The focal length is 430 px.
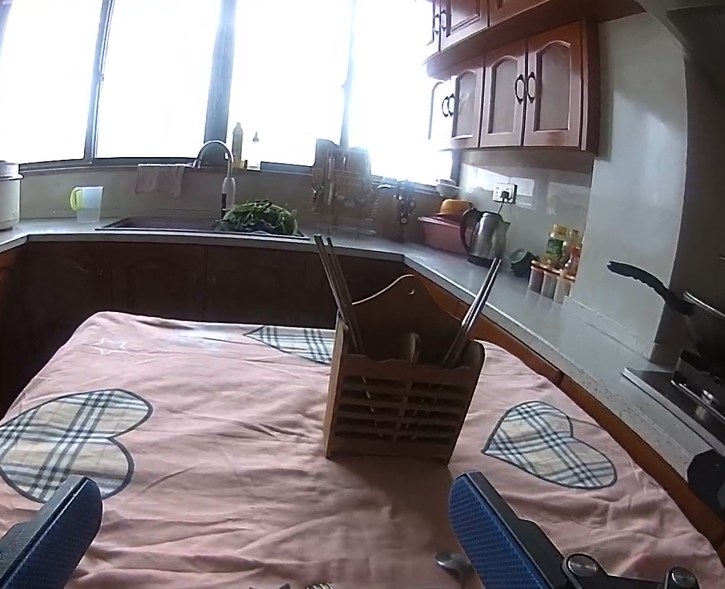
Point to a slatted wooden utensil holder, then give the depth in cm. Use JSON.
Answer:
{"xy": [397, 398], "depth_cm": 41.2}

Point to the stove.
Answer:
(703,397)

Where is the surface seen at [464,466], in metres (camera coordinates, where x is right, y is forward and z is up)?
(0.121, 0.441, -0.185)

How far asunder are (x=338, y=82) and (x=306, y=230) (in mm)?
933

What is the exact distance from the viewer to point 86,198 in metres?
1.509

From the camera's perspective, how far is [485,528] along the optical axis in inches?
3.53

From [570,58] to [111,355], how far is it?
4.550 feet

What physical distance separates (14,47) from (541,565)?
111.17 inches

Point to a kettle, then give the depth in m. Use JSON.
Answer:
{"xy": [486, 238], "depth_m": 1.684}

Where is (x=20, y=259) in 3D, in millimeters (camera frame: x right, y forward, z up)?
(-1208, 1171, 176)

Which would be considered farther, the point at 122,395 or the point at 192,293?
the point at 192,293

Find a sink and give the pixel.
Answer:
[167, 222]

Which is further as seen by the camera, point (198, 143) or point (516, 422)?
point (198, 143)

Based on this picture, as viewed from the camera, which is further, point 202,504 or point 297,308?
point 297,308

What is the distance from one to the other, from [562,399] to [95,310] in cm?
149.7

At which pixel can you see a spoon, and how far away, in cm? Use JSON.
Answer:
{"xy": [452, 562], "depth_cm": 29.3}

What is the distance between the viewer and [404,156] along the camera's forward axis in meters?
2.254

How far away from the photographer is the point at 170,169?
5.818ft

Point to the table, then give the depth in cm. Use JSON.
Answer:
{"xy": [221, 453], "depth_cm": 38.0}

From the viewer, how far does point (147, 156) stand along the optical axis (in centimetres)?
192.3

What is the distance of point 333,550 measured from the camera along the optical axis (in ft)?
0.954

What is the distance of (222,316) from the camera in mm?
1488

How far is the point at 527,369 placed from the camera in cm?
74.9
